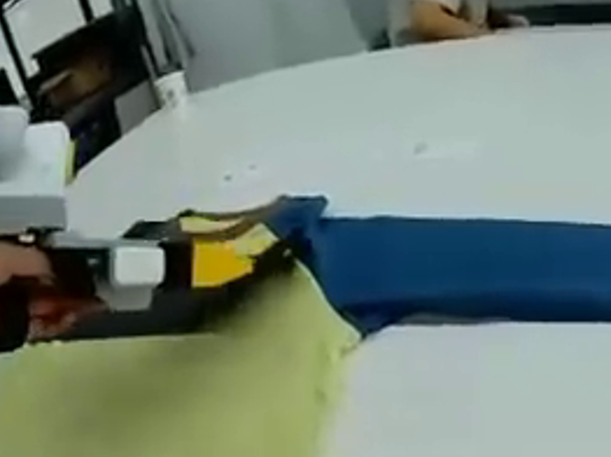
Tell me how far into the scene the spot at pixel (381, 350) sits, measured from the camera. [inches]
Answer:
11.4
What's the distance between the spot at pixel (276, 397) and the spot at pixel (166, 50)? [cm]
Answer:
262.7
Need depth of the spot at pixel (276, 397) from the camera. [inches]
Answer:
11.0
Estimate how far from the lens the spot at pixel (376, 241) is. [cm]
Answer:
38.3
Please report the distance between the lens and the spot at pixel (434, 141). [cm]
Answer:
53.3
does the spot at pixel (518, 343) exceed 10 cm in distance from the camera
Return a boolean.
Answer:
true
